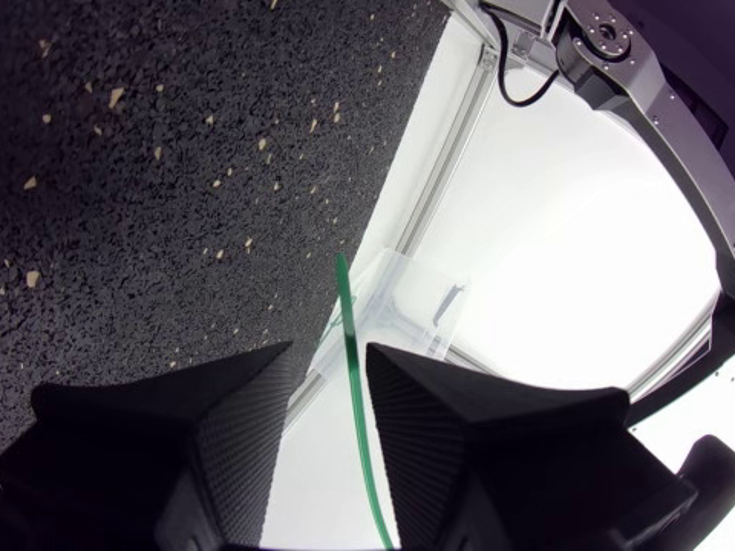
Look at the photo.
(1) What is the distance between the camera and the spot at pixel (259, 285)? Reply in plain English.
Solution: It's 219 mm away.
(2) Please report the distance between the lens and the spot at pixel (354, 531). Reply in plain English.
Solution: About 527 mm from the camera.
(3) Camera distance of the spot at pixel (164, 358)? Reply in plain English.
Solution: Looks like 158 mm.
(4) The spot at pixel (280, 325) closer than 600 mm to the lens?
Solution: Yes.
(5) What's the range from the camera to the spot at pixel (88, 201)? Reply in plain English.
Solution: 75 mm from the camera.
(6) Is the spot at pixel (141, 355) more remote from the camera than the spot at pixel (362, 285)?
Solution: No.
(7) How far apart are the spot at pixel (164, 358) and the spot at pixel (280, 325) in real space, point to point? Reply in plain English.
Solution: It's about 150 mm.
